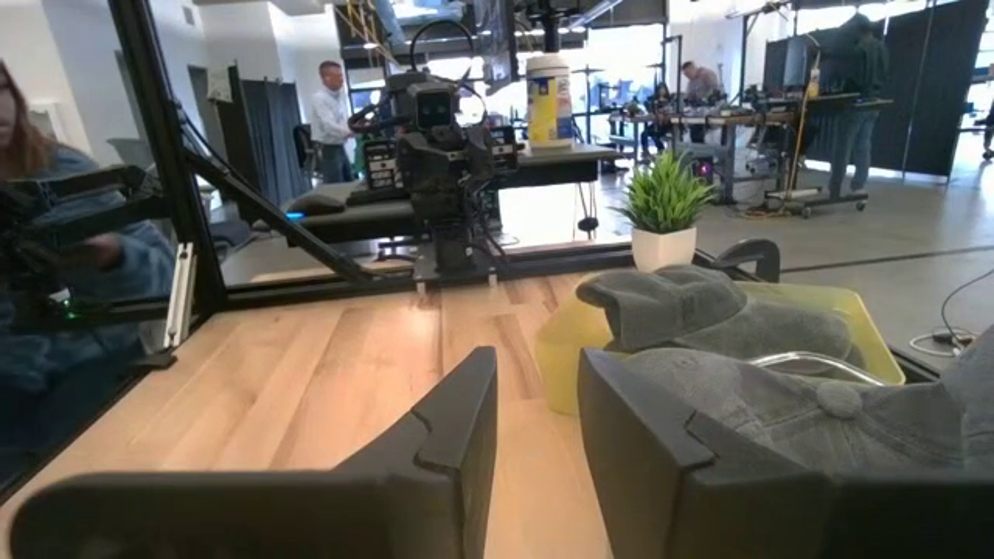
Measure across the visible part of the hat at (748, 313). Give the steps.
Actual size: about 19.7 cm
Opposite edges: (594, 305), (841, 318)
Size in pixels = sqrt((841 - 594)^2 + (318 - 305)^2) = 247 px
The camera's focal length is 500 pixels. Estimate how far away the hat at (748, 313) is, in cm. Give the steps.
Depth = focal length * actual size / size in pixels = 500 * 19.7 / 247 = 39.9 cm
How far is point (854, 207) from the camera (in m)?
4.349
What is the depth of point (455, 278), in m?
0.740
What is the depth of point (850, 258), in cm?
322.7
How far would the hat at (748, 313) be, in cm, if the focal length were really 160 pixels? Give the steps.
Depth = focal length * actual size / size in pixels = 160 * 19.7 / 247 = 12.8 cm
